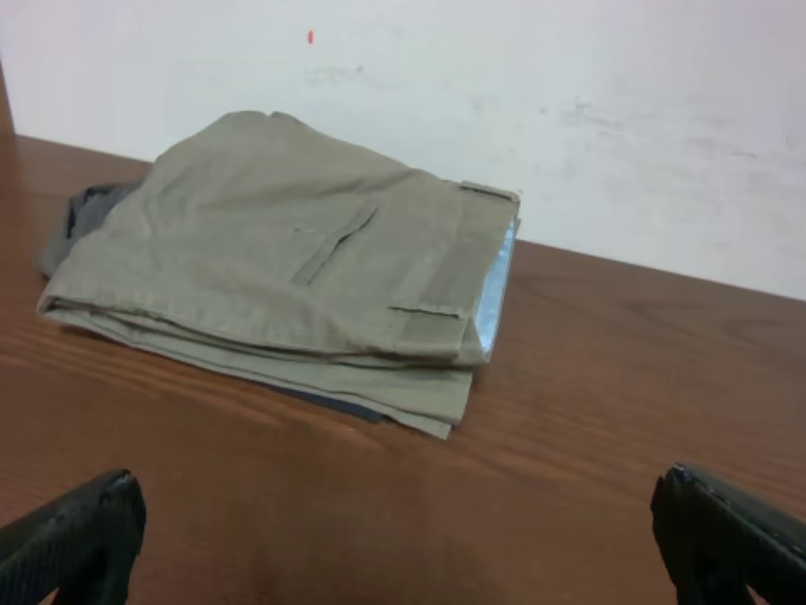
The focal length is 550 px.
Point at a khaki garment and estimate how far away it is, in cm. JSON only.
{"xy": [286, 263], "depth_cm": 37.0}
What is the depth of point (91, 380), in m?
0.33
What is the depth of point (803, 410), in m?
0.42
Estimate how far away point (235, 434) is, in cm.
31.2
